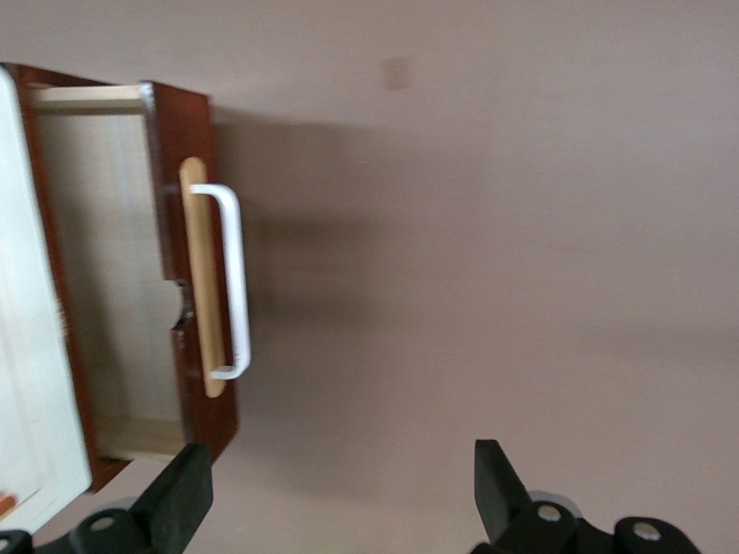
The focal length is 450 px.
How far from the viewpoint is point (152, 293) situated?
0.410 meters

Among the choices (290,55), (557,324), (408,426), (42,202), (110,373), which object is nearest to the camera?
(42,202)

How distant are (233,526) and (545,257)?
583 mm

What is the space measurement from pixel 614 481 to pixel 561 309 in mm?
228

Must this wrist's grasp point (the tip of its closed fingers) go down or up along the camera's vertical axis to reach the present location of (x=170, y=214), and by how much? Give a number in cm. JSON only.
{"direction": "up", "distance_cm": 10.5}

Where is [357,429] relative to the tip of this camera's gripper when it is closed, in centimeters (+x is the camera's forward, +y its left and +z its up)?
(40.8, 0.8, -13.5)

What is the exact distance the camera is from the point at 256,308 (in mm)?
548

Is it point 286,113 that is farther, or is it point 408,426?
point 408,426

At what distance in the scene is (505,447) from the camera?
0.540 meters

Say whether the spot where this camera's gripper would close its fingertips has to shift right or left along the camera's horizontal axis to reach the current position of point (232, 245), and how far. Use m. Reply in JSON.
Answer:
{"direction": "left", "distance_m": 0.107}

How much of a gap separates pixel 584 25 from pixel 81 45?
1.716 ft

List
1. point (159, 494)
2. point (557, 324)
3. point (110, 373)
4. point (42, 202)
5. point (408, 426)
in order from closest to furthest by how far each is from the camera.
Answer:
point (159, 494), point (42, 202), point (110, 373), point (557, 324), point (408, 426)

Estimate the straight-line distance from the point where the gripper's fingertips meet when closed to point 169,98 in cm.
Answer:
28.7

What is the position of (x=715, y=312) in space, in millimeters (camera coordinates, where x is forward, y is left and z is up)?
(451, -347, -29)

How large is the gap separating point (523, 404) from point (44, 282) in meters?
0.483

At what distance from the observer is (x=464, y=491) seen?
0.569 m

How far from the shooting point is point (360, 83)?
45.1 cm

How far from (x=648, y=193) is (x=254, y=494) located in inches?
24.38

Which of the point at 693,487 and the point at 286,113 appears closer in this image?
the point at 286,113

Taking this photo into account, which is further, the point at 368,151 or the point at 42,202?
the point at 368,151

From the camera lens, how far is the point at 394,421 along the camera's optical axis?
55.8cm

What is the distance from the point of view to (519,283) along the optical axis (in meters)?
0.480

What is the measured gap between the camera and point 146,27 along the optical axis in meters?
0.474

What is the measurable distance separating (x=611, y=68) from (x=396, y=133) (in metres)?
0.205

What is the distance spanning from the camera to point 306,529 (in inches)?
25.07

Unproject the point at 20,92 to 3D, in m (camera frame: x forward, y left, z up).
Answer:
(0.309, 0.244, 0.132)

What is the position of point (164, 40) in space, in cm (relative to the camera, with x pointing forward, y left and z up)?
(47.5, 22.2, 25.9)
